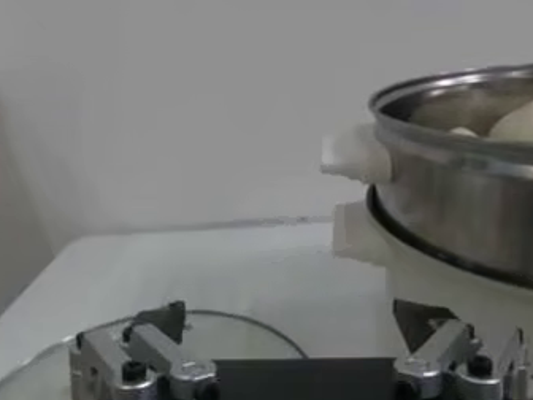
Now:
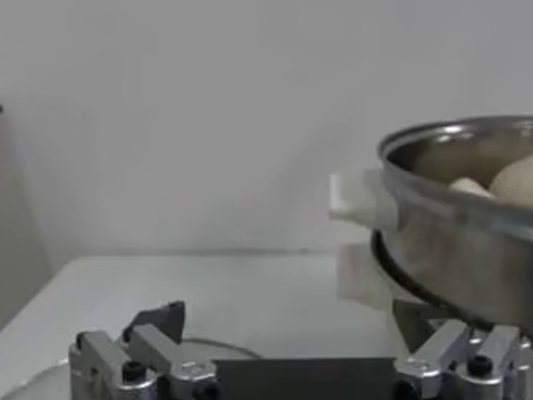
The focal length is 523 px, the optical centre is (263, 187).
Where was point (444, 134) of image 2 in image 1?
[438, 87]
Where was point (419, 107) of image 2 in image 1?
[413, 67]
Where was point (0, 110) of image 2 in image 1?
out of view
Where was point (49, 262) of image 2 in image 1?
[49, 245]
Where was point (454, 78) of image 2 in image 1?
[448, 35]
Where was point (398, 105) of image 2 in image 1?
[392, 66]
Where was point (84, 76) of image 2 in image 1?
[72, 55]
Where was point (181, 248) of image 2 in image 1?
[180, 224]
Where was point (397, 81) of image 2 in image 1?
[389, 42]
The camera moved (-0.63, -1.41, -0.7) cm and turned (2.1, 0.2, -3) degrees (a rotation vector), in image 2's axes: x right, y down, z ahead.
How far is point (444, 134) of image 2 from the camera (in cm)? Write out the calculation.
Same point in image 1: (438, 87)
Lens distortion: small
With the camera's turn undone = (438, 87) rotated by (-2.1, -0.2, 3) degrees = (439, 116)
Shift in y = 116 - 134 = -18 px
Pixels from centre = 116 - 187 = -71 px
Depth = (focal length · move down - pixels from centre · move ahead) / shift = (523 · (-1.41) - (-71) · (-0.7)) / (-18) = (-737.43 - 49.7) / (-18) = -787.13 / (-18) = 43.7 cm
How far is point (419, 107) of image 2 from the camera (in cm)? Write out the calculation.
Same point in image 1: (413, 67)
Lens distortion: small
With the camera's turn undone = (413, 67) rotated by (-2.1, -0.2, 3) degrees = (415, 95)
Shift in y = 95 - 107 = -12 px
Pixels from centre = 95 - 187 = -92 px
Depth = (focal length · move down - pixels from centre · move ahead) / shift = (523 · (-1.41) - (-92) · (-0.7)) / (-12) = (-737.43 - 64.4) / (-12) = -801.83 / (-12) = 66.8 cm
